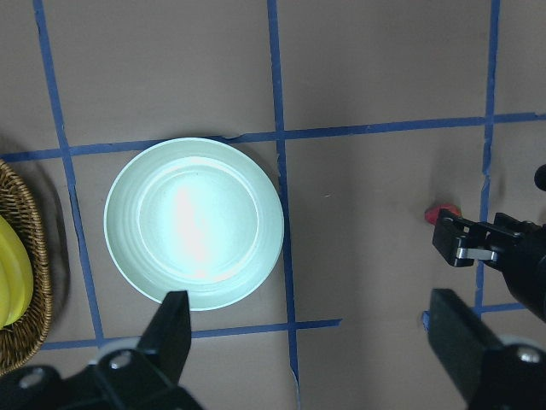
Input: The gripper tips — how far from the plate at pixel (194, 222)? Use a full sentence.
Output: The distance from the fingertips to the plate at pixel (194, 222) is 31.9 cm.
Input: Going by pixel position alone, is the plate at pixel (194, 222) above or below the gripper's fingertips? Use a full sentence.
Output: The plate at pixel (194, 222) appears above the gripper's fingertips in the image.
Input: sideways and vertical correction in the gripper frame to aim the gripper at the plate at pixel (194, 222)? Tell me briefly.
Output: It's 11.7 cm to the left and 4.4 cm down.
